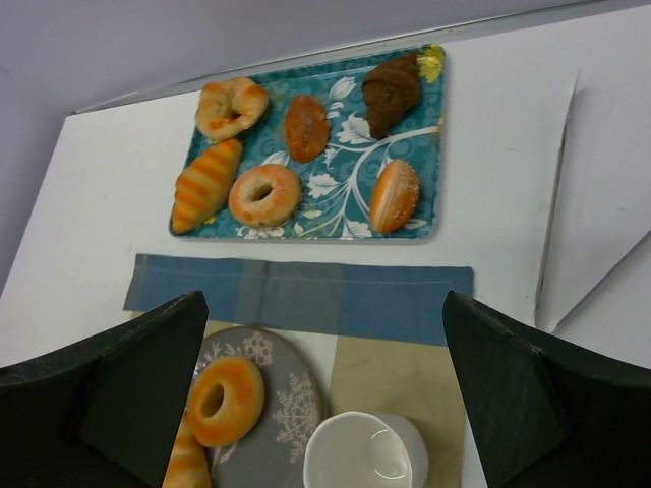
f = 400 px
Which is the closer of the two, the spot at pixel (303, 219) or the bun at (226, 400)?
1) the spot at pixel (303, 219) 2) the bun at (226, 400)
=> 2
Which of the spot at pixel (409, 465) and the spot at pixel (148, 142) is at the front, depth-wise?
1) the spot at pixel (409, 465) 2) the spot at pixel (148, 142)
=> 1
What's the distance to the spot at pixel (105, 124) from the camera position?
1) 20.9 centimeters 2) 49.1 centimeters 3) 75.3 centimeters 4) 32.0 centimeters
=> 3
For the spot at pixel (348, 224) and the spot at pixel (30, 336), whose distance to the camera is larger?
1) the spot at pixel (348, 224) 2) the spot at pixel (30, 336)
=> 2
How much distance separates the camera from the spot at pixel (261, 47)?
1) 100.5 centimeters 2) 60.7 centimeters 3) 36.6 centimeters
=> 2
How far do you reckon the spot at pixel (261, 47) is from the spot at pixel (348, 224)?
1) 32.8 centimeters 2) 60.7 centimeters
=> 1
